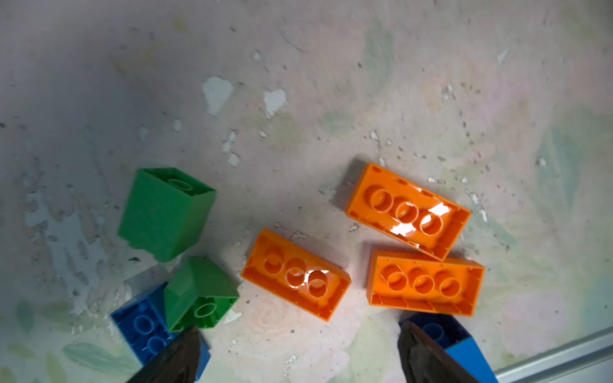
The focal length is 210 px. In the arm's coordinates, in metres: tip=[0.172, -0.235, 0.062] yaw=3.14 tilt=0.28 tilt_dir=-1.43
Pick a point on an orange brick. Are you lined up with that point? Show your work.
Orange brick: at (284, 269)
Going straight down, the gripper lands at: (300, 278)
Offset right in the picture: about -0.011 m
Offset up in the picture: about 0.003 m
Picture right, in the arm's axes = (cos(yaw), sin(yaw)) = (cos(3.14), sin(3.14)) = (-1.000, 0.002)
Picture up, in the arm's axes = (-sin(yaw), cos(yaw)) = (-0.002, -1.000)
Move = offset right * picture right + offset up * picture up = -0.011 * (-1.000, 0.002) + 0.003 * (-0.002, -1.000) = (0.011, -0.003) m
Target = tip + move = (0.172, -0.235) + (0.011, -0.003) = (0.183, -0.238) m
Length of the move = sqrt(0.011^2 + (-0.003)^2) = 0.011 m
Lined up (within 0.02 m)? 0.011 < 0.02, so yes
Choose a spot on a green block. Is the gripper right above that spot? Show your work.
Green block: at (171, 200)
Going straight down, the gripper lands at: (300, 278)
Offset right in the picture: about -0.067 m
Offset up in the picture: about 0.050 m
Picture right, in the arm's axes = (cos(yaw), sin(yaw)) = (cos(3.14), sin(3.14)) = (-1.000, 0.002)
Picture up, in the arm's axes = (-sin(yaw), cos(yaw)) = (-0.002, -1.000)
Move = offset right * picture right + offset up * picture up = -0.067 * (-1.000, 0.002) + 0.050 * (-0.002, -1.000) = (0.067, -0.050) m
Target = tip + move = (0.172, -0.235) + (0.067, -0.050) = (0.239, -0.285) m
Length of the move = sqrt(0.067^2 + (-0.050)^2) = 0.084 m
Lined up (within 0.02 m)? 0.084 >= 0.02, so no
